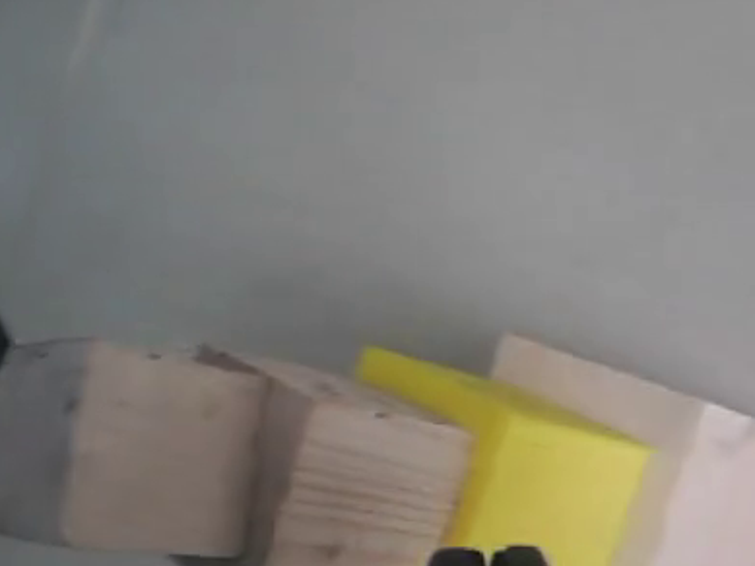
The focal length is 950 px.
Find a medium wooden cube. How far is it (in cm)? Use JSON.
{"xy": [719, 512], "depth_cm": 28.3}
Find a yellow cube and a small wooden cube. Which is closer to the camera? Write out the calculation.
Yellow cube: pixel (550, 487), depth ~ 24.6 cm
Small wooden cube: pixel (119, 448), depth ~ 18.8 cm
Depths: 18.8 < 24.6
Closer: small wooden cube
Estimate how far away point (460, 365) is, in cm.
44.1
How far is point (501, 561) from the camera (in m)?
0.111
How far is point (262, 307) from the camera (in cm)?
56.0
